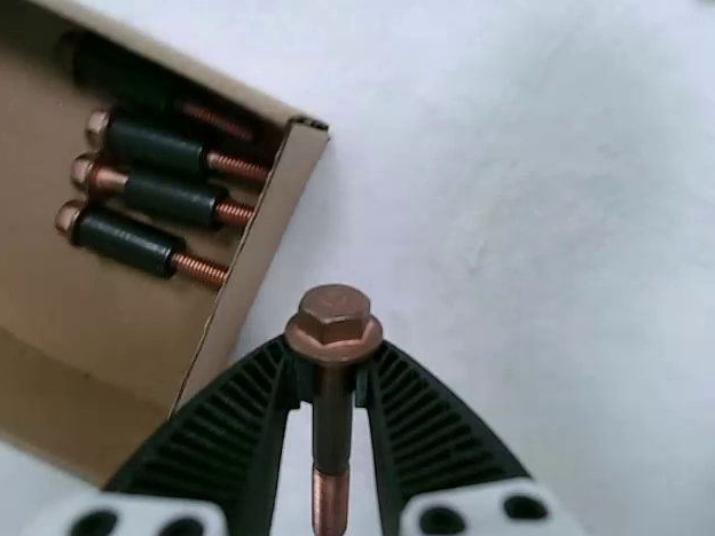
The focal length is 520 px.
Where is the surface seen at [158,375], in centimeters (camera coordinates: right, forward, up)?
(-8.9, 23.2, -4.8)

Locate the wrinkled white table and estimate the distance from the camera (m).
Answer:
(537, 166), 0.197 m

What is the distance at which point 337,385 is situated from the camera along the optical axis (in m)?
0.121

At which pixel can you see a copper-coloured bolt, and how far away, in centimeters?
[336,328], 11.8 centimeters

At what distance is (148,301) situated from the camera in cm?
22.6

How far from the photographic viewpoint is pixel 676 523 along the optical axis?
217mm

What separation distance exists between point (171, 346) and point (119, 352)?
2.5 cm

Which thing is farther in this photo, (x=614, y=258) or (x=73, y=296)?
(x=73, y=296)

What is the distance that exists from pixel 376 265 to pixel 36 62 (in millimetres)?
163

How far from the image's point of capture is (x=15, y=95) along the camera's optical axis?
21.6 cm

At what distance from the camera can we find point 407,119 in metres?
0.199

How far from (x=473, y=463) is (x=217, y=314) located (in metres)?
0.112

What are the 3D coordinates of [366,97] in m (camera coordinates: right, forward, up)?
(0.003, 0.200, 0.066)

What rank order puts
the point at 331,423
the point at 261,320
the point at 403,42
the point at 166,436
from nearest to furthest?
the point at 166,436 < the point at 331,423 < the point at 403,42 < the point at 261,320

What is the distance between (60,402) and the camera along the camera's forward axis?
8.57 inches

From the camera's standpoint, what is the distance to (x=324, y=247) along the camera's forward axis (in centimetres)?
21.3

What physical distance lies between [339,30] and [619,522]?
23.2cm

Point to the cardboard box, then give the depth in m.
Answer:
[268,212], 0.175 m

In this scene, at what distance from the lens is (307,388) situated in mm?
122

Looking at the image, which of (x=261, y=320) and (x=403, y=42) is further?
(x=261, y=320)
